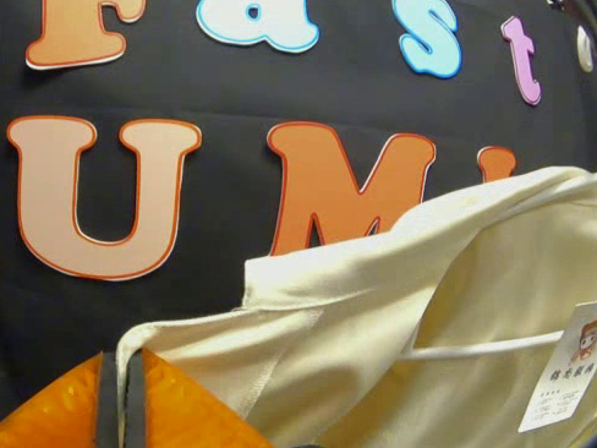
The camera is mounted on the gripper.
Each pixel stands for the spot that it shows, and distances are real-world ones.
<question>Can you estimate how far the point at (x=315, y=164) is from the point at (x=288, y=105)?</question>
<answer>Approximately 12.7 cm</answer>
<question>What's the range from the camera to the point at (x=288, y=105)?</question>
<answer>Approximately 67.8 cm</answer>
<question>What's the camera depth reading for the point at (x=315, y=164)?</question>
<answer>Approximately 69.3 cm</answer>
